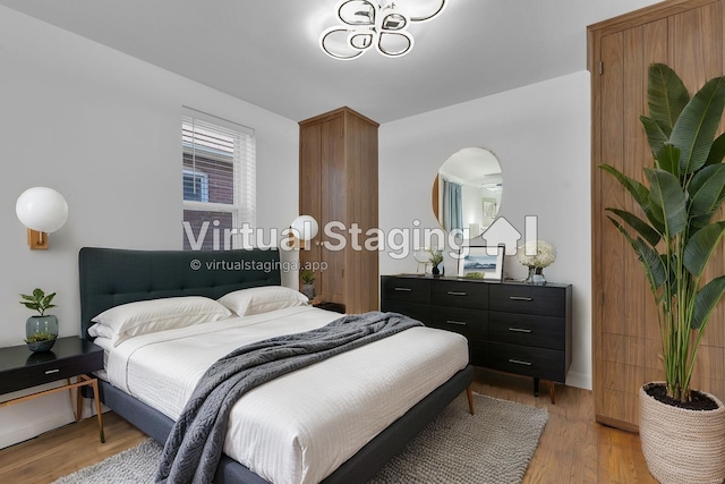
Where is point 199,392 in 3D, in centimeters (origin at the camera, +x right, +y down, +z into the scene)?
(-69, 64, 146)

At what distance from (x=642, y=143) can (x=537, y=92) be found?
1279mm

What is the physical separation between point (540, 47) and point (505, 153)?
0.99 m

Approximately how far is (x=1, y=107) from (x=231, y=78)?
156 centimetres

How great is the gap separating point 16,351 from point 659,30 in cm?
435

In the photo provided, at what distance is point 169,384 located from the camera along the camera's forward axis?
5.58 ft

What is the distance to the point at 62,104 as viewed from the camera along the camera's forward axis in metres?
2.39

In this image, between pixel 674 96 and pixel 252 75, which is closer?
pixel 674 96

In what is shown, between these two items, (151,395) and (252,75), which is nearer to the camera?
(151,395)

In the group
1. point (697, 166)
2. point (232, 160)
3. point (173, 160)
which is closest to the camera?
point (697, 166)

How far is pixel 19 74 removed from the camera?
2.21 meters

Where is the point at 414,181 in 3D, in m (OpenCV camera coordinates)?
(0.60, -0.70, 4.01)

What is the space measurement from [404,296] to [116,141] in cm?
280

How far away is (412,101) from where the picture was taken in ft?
11.8

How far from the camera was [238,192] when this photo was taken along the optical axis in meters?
3.59

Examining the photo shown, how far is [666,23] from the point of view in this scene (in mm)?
2107

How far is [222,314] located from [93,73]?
2.03 metres

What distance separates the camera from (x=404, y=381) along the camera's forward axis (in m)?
1.73

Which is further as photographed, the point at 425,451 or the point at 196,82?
the point at 196,82

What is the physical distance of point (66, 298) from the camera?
2.39 m

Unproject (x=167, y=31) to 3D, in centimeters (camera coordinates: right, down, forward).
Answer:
(-136, -147, 241)

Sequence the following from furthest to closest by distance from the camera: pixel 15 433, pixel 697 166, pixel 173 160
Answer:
pixel 173 160
pixel 15 433
pixel 697 166

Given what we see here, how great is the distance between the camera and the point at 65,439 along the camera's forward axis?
85.7 inches
